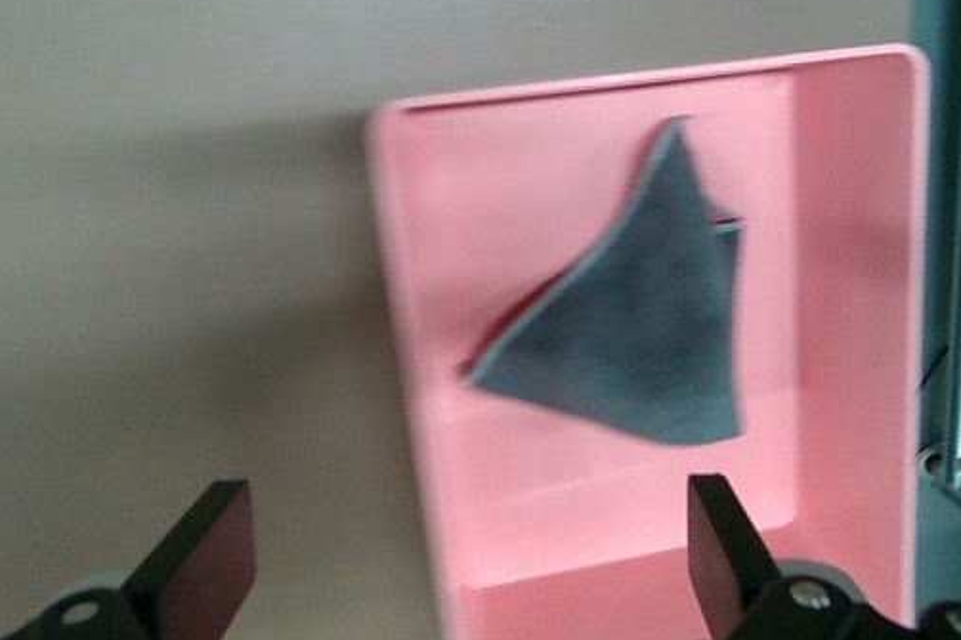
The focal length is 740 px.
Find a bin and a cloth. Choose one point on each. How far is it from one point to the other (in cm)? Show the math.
Bin: pixel (843, 295), depth ≈ 40.6 cm
Cloth: pixel (642, 333), depth ≈ 42.3 cm
Offset in the image plane ≈ 11.1 cm
Depth offset = 42.3 - 40.6 = 1.7 cm
Distance = √(offset in the image plane² + depth offset²) = √(11.1² + 1.7²) = 11.2 cm
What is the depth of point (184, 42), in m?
0.37
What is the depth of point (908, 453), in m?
0.38
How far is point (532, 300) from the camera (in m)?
0.42
